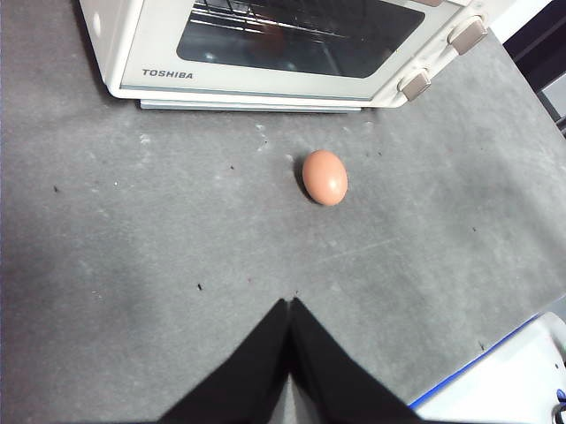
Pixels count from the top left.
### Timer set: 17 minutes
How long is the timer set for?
17 minutes

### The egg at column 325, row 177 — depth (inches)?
15.5

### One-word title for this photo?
Countertop

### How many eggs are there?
There is one egg.

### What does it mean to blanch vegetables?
Boil briefly, then cool in ice water

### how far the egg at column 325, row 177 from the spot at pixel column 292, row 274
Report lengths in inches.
4.0

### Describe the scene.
A brown egg lies on a dark grey surface in front of a white Toshiba appliance with a dark glass front. A dark, blurry gripper tip reaches in from the bottom edge. Part of a white object with a blue edge shows at the lower right.

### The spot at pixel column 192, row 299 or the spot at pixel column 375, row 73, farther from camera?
spot at pixel column 375, row 73

